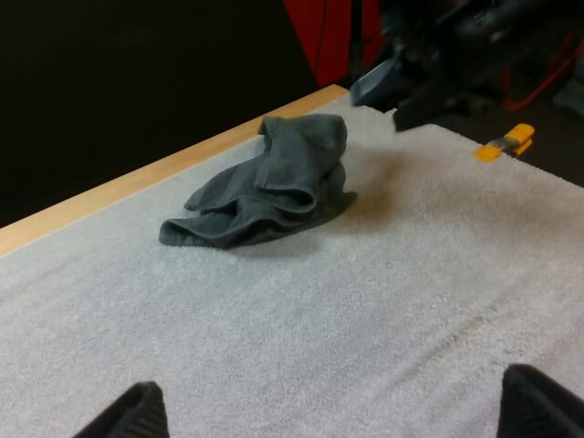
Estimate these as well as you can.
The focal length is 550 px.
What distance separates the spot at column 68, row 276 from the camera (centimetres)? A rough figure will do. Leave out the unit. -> 49
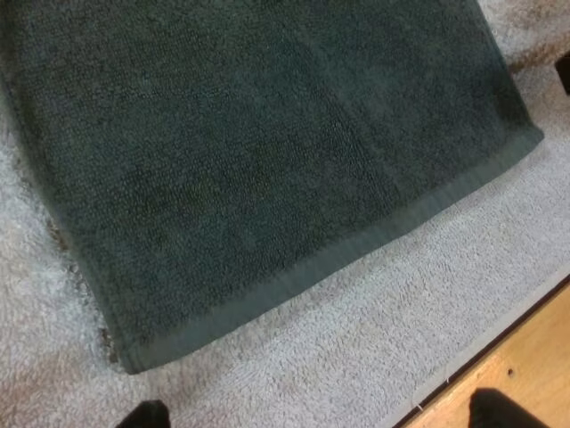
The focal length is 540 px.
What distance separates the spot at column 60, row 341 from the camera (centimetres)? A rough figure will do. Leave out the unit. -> 19
